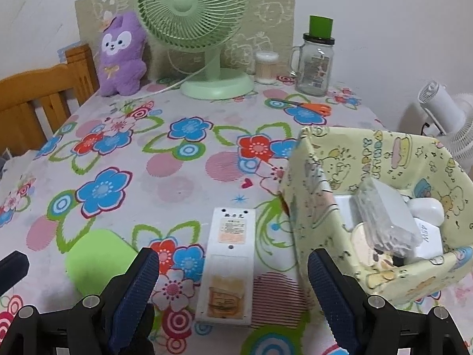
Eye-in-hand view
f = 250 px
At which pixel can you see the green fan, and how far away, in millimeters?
[195, 20], 343 mm
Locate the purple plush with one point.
[120, 56]
